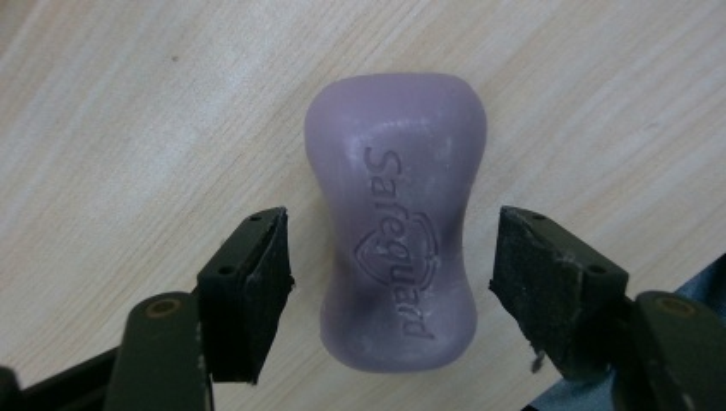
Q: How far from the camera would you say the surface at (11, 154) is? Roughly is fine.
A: Looks like 12 centimeters.
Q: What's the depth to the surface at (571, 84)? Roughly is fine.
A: Looks like 12 centimeters.
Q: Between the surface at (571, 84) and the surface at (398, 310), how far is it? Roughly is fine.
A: It's about 9 centimeters.
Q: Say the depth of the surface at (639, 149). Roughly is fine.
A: I'd say 12 centimeters.
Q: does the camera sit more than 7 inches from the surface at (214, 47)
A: no
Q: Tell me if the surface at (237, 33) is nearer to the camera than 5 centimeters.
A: no
